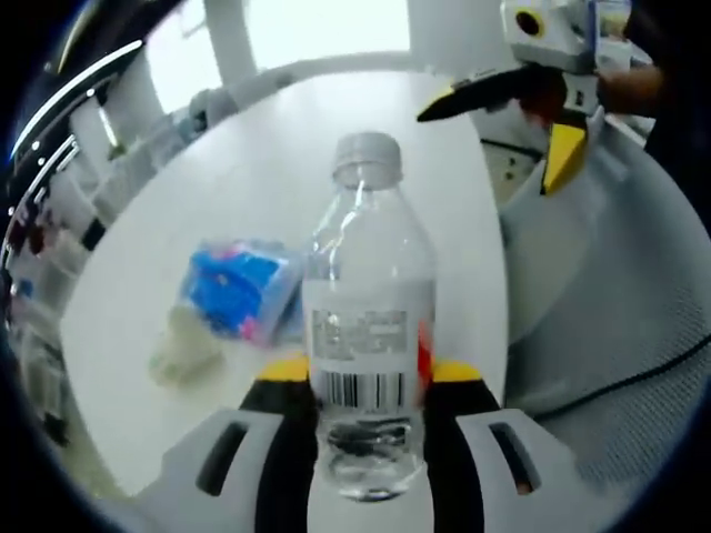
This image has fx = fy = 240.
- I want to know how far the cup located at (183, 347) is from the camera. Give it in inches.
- Around 6.6in.
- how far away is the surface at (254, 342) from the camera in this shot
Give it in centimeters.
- Roughly 20.7cm.
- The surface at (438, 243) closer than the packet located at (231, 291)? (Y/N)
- N.
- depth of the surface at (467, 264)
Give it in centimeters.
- 26.7cm from the camera.
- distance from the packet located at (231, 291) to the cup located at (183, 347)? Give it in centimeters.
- ~8.4cm
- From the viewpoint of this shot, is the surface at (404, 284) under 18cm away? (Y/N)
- Y.
